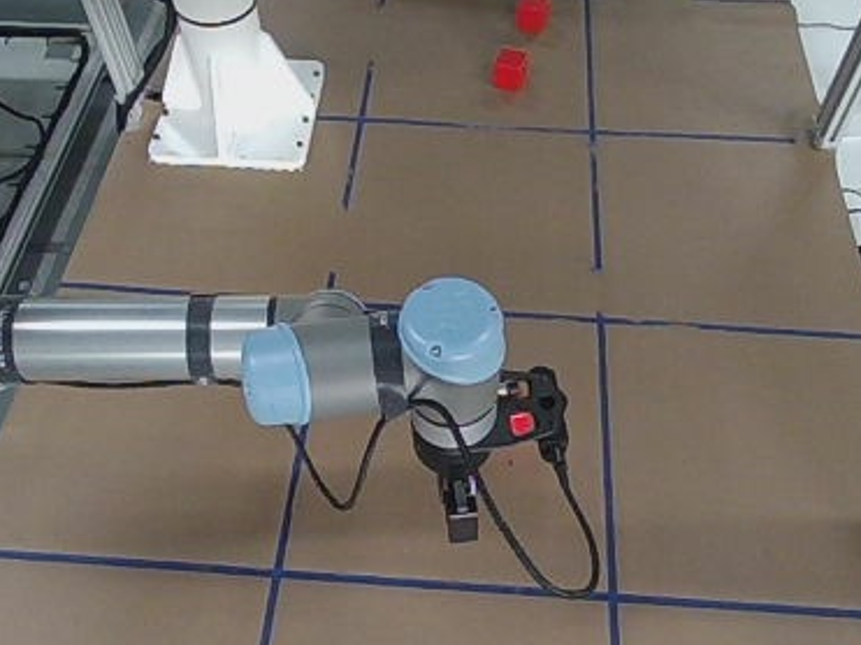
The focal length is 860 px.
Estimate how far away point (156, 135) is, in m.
1.445
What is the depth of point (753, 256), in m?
1.311
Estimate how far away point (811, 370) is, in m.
1.192
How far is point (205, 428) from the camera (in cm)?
113.7
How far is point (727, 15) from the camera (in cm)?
165.5
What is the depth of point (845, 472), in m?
1.101
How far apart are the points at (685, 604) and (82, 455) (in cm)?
77.7
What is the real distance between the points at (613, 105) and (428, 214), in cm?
41.7
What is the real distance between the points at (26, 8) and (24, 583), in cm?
273.2
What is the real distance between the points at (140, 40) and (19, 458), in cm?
70.5
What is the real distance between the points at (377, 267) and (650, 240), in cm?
42.7
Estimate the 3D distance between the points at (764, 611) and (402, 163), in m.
0.863
